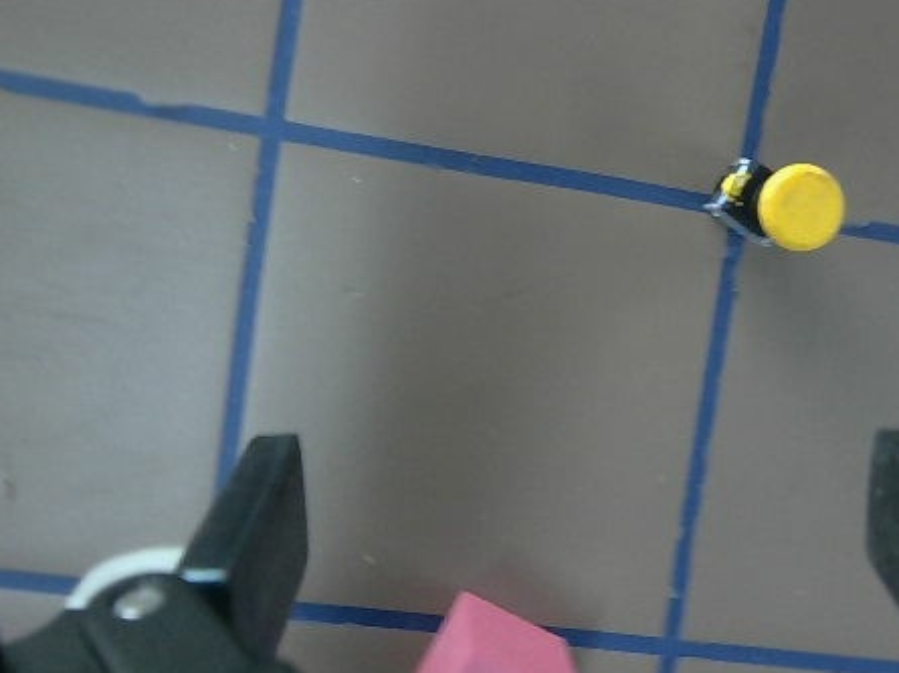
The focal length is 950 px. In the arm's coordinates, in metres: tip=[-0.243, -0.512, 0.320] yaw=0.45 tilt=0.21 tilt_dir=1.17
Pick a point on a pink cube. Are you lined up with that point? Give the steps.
Pink cube: pixel (489, 661)
Going straight down, the gripper lands at: (455, 259)
Error right in the picture ≈ 0.008 m
Error up in the picture ≈ -0.175 m
Picture right, in the arm's axes = (cos(yaw), sin(yaw)) = (cos(0.45), sin(0.45)) = (0.900, 0.435)
Picture up, in the arm's axes = (-sin(yaw), cos(yaw)) = (-0.435, 0.900)
Move = error right × picture right + error up × picture up = 0.008 × (0.900, 0.435) + (-0.175) × (-0.435, 0.900) = (0.083, -0.154) m
New position = tip + move = (-0.243, -0.512) + (0.083, -0.154) = (-0.160, -0.666) m
Distance to move = √(0.083² + (-0.154)²) = 0.175 m
Lined up (within 0.02 m)? 0.175 ≥ 0.02, so no
